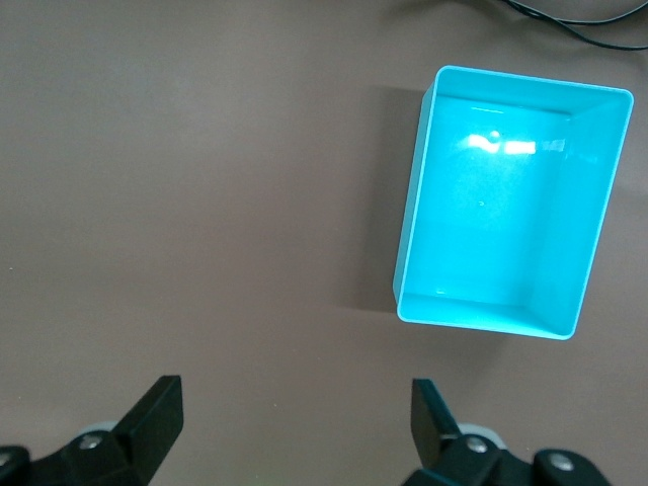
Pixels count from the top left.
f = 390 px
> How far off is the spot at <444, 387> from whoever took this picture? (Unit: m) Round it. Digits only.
0.64
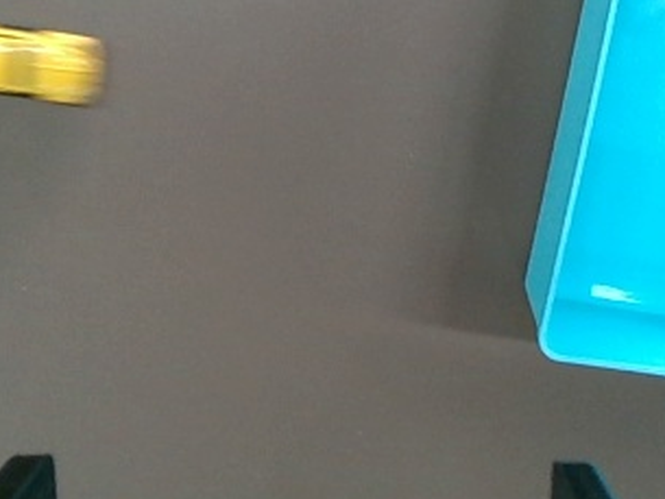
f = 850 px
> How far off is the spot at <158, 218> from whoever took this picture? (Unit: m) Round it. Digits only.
0.61
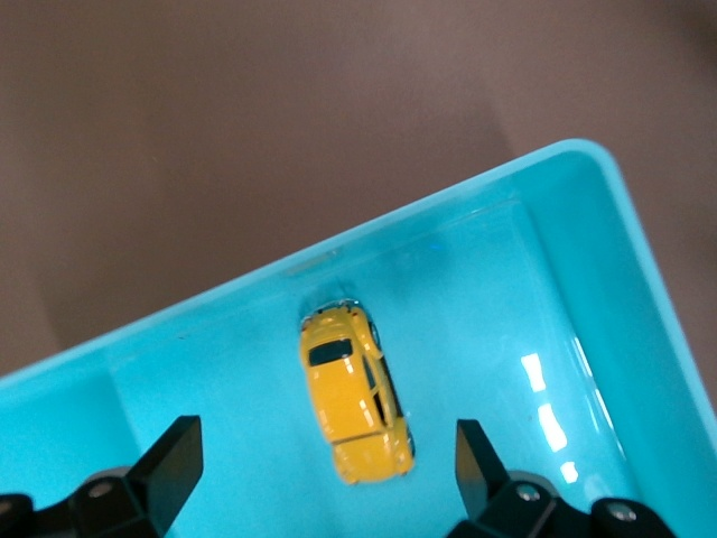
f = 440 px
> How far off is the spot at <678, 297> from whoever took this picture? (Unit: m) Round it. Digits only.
0.24
